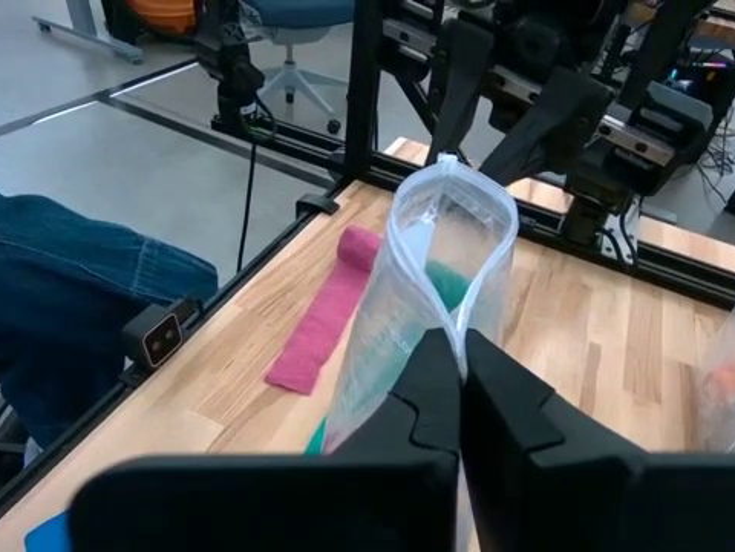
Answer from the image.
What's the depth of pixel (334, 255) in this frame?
0.680 meters
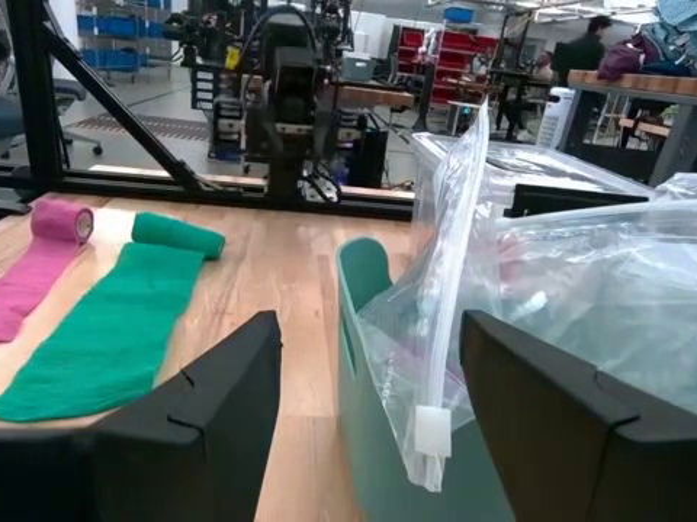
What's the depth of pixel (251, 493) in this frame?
0.080 meters
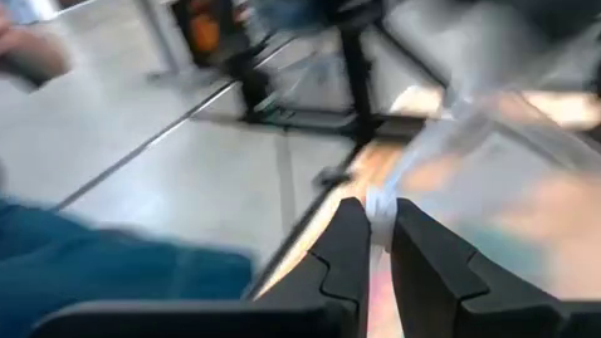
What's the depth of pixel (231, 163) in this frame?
2.130 meters
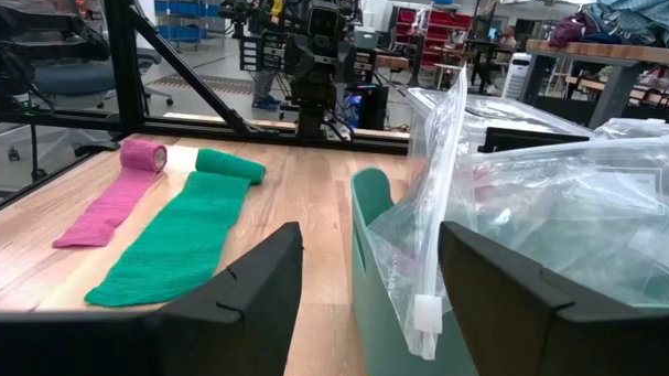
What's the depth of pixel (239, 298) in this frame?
0.062 meters
